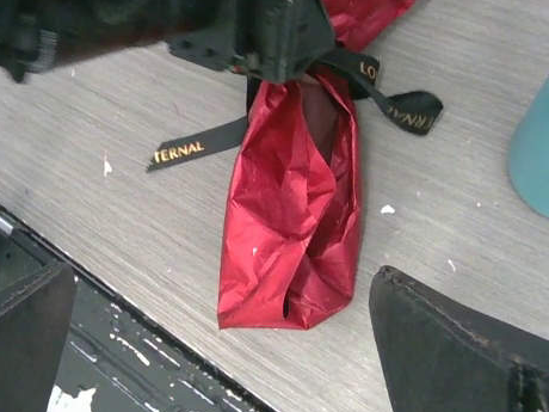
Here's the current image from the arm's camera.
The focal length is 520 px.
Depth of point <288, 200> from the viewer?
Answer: approx. 41.4 centimeters
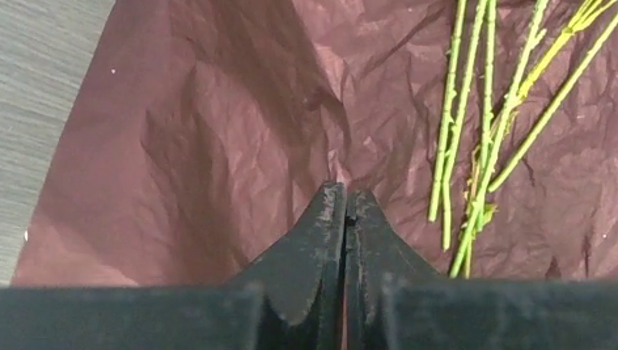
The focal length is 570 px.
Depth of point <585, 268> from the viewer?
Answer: approx. 43.2 centimeters
